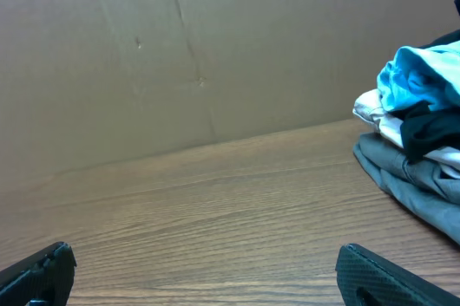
Input: How far away from the fingertips is the black garment seen at column 439, row 130 in centimeters?
Output: 31.1
